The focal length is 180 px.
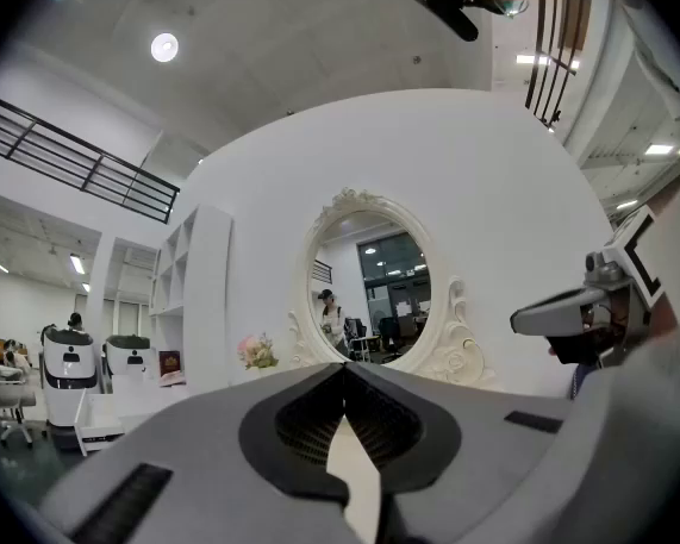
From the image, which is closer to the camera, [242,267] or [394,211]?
[394,211]

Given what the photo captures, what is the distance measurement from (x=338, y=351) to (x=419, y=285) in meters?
0.371

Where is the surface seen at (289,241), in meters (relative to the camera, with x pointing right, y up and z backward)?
(-0.237, 0.146, -0.825)

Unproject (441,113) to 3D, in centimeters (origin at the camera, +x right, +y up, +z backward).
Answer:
(48.6, 76.4, -62.3)

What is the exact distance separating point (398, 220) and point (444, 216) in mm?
158

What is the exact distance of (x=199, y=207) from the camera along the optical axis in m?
0.915

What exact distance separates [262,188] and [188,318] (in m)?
0.880

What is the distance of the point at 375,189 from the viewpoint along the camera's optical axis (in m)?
0.670

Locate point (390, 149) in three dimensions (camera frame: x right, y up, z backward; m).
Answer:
(0.221, 0.546, -0.690)

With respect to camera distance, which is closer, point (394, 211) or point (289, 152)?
point (394, 211)

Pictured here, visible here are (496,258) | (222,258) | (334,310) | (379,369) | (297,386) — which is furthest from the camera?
(222,258)

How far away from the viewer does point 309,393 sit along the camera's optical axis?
71 millimetres

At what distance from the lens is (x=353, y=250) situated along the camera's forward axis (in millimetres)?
705

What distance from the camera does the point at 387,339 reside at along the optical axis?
1.900ft

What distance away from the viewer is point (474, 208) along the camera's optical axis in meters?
0.488

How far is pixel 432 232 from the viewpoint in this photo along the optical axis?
20.93 inches

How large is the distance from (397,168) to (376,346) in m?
0.693

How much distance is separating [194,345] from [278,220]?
78.4 centimetres

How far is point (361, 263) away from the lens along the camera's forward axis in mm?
685

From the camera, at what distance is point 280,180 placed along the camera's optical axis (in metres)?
0.989

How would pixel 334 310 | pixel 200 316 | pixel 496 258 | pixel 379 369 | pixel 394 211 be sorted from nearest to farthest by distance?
pixel 379 369
pixel 496 258
pixel 394 211
pixel 334 310
pixel 200 316

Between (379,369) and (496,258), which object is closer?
(379,369)

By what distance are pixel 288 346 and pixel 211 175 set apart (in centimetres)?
213.3
